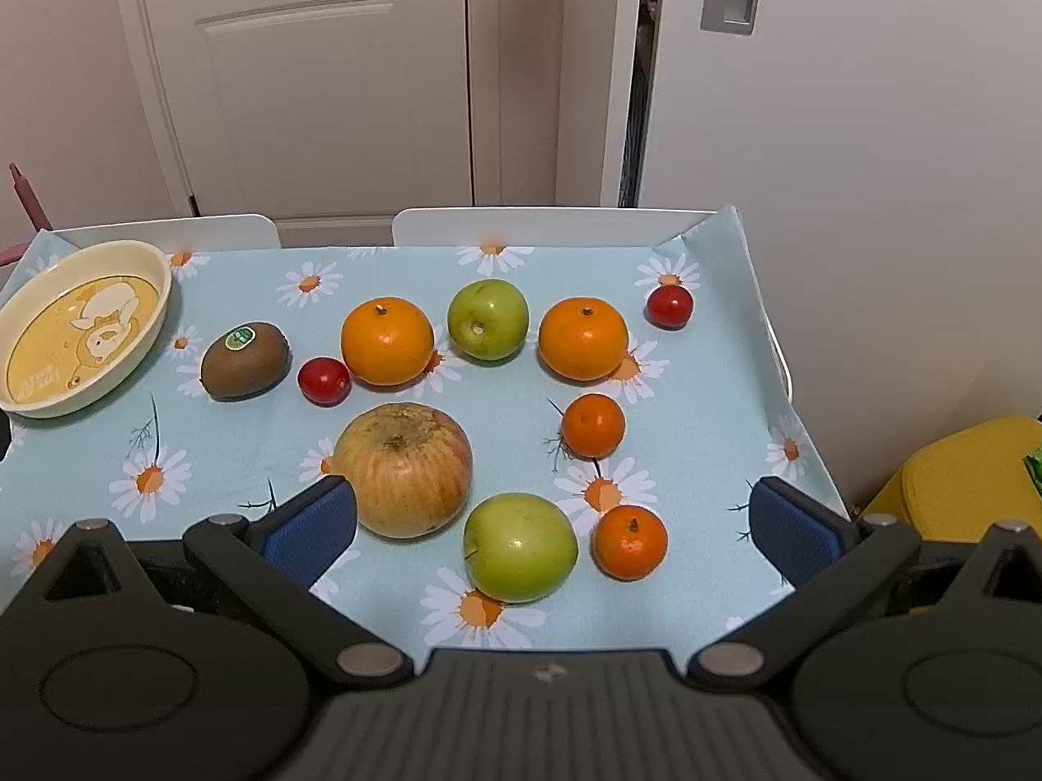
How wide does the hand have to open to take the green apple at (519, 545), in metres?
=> I'd estimate 0.055 metres.
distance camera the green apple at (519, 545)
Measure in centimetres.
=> That's 27.2 centimetres.
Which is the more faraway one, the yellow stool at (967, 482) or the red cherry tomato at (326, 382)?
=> The yellow stool sits farther back.
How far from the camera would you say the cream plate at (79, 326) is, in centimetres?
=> 42.1 centimetres or so.
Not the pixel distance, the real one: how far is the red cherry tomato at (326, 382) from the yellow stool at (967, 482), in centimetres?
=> The distance is about 84.4 centimetres.
